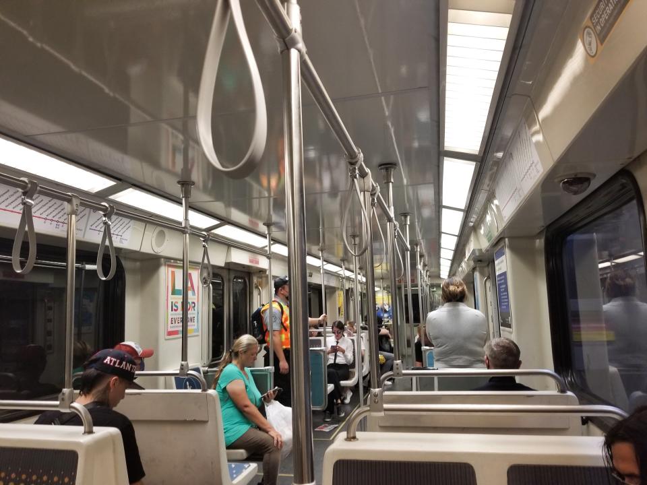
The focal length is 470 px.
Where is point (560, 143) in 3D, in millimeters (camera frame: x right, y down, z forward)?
(975, -406, 1947)

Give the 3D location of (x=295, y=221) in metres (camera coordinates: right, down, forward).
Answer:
(-0.05, -0.04, 0.92)

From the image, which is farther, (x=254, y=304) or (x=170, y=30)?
(x=254, y=304)

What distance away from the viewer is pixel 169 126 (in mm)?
2627

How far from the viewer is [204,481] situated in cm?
242

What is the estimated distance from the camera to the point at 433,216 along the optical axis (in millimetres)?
5527

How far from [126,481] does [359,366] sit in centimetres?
237

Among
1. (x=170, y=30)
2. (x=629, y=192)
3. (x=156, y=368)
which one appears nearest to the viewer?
(x=170, y=30)

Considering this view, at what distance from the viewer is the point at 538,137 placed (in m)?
2.22

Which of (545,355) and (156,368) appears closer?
(545,355)

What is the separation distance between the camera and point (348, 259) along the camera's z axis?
32.2ft

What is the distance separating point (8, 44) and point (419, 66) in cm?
160

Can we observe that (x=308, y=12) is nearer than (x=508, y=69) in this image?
Yes

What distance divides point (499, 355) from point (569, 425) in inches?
30.5

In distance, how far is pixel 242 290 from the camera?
7.09 metres

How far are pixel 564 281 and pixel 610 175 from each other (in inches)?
62.6

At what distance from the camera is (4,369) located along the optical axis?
3.38 m

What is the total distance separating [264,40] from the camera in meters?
1.79

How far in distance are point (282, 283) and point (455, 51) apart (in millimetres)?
3563

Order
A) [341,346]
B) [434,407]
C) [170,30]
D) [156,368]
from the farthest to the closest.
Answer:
1. [341,346]
2. [156,368]
3. [170,30]
4. [434,407]

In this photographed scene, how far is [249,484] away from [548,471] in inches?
124

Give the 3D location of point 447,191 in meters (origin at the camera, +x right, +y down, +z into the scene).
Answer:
(1.14, -0.47, 4.36)

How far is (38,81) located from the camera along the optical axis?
2.07 m
